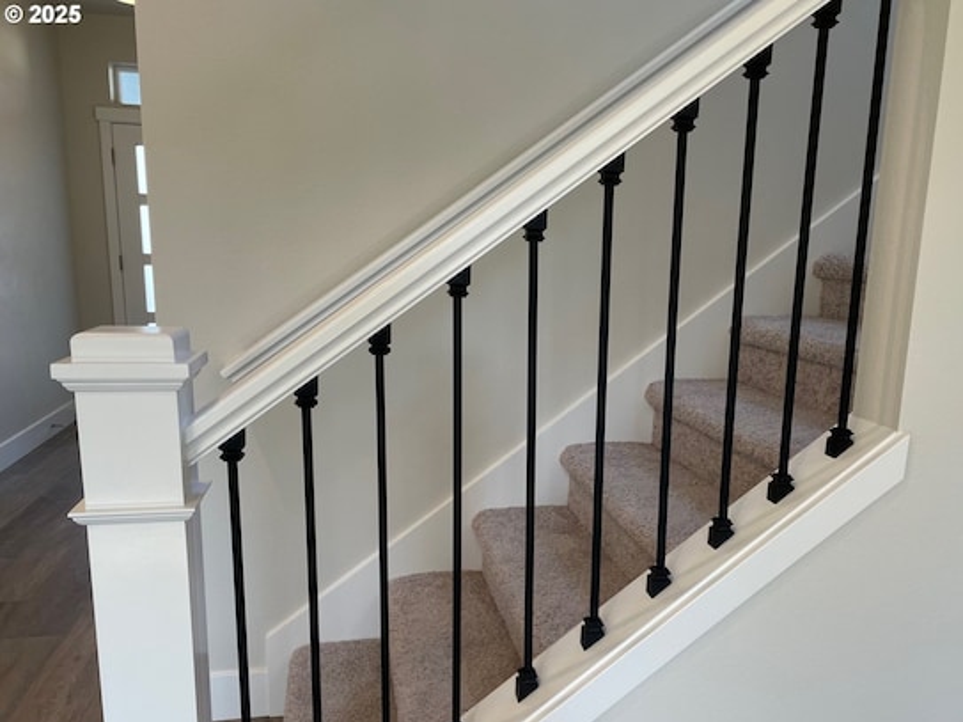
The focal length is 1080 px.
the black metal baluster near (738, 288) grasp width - 0.01 m
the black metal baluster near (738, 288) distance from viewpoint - 1.81 m
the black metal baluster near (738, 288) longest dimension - 0.81 m
